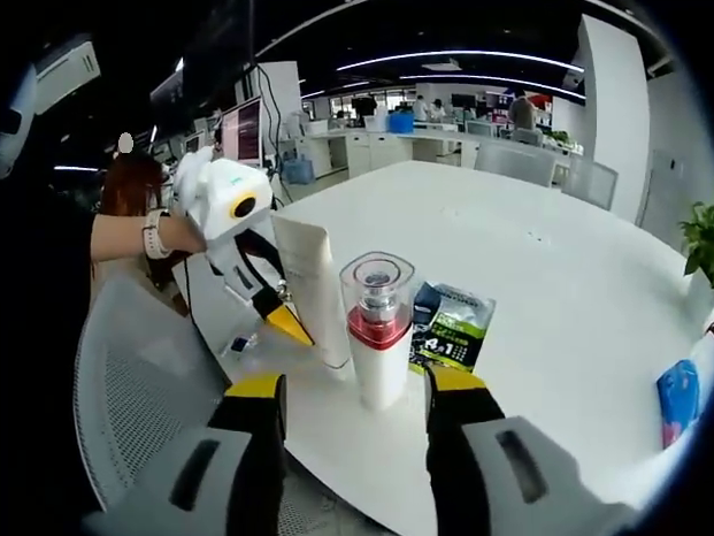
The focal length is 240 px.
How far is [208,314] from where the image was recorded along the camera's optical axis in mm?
357

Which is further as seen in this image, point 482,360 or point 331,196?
point 331,196

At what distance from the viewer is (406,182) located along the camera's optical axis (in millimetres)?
824

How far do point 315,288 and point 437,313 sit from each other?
0.668 feet

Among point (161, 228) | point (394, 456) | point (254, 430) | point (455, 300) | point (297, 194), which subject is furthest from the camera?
point (297, 194)

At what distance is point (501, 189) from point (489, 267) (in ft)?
1.76

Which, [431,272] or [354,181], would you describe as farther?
[354,181]

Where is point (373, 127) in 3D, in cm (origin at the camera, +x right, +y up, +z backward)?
(20.4, 176.3, -266.6)

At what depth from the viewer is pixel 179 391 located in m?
0.23

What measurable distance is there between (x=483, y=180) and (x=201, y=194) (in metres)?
0.97

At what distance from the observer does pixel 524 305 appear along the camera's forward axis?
0.30 meters

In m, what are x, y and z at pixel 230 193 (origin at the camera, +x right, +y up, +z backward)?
(-0.098, 0.057, -0.163)

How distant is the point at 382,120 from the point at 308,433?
10.218 ft

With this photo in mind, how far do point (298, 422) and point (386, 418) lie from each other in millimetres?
92

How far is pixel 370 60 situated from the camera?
372.4 centimetres

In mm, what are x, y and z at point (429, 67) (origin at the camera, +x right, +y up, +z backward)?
(1660, 4556, -3913)

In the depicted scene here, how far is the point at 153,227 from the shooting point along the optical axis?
196 millimetres

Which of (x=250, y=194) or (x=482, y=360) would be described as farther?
(x=482, y=360)

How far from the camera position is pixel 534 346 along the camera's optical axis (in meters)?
0.24

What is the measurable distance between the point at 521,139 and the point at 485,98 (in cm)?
176.0

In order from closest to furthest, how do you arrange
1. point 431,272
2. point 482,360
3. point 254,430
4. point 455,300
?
point 254,430
point 482,360
point 455,300
point 431,272

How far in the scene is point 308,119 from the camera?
342.2 centimetres

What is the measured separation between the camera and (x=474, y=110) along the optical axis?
388.7 centimetres
